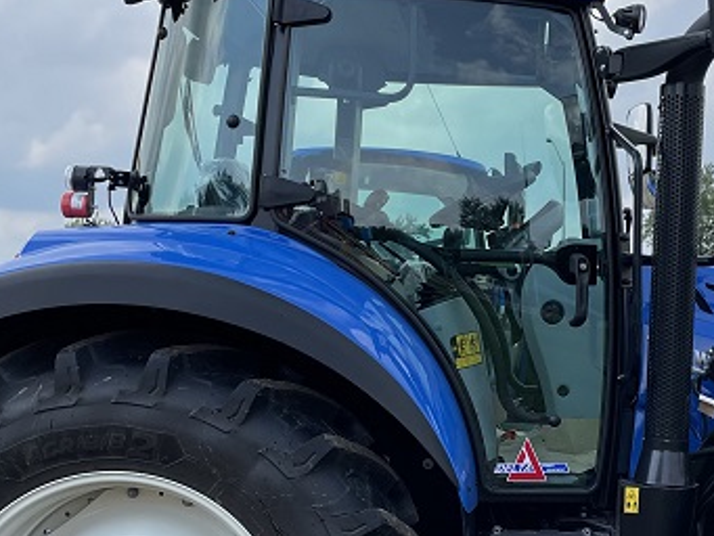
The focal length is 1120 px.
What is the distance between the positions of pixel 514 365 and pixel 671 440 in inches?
19.7

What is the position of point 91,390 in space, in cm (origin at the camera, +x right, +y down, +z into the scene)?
(-61, 29, 276)

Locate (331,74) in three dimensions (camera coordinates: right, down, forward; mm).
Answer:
(-60, -520, 3165)

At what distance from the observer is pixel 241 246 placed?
117 inches

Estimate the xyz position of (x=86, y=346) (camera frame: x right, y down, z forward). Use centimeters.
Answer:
(-64, 19, 283)

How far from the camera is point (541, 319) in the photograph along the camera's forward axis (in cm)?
314

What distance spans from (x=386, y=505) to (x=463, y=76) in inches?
47.2

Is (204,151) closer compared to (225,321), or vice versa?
(225,321)

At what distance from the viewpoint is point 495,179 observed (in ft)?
10.3

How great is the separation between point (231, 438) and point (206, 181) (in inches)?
33.6

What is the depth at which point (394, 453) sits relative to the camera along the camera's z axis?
302 centimetres

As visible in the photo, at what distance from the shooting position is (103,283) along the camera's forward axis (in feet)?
9.06

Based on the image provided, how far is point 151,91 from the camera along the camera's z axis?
3.57 metres

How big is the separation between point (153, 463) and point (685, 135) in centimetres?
158

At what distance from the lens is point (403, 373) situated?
2721mm

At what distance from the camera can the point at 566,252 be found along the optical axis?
3095 mm

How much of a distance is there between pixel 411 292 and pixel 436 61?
632mm

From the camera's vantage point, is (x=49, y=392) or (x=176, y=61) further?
(x=176, y=61)

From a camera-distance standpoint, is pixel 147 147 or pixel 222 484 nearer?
pixel 222 484

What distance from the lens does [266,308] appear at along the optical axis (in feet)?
8.91

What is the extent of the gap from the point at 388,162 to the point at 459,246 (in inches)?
11.8
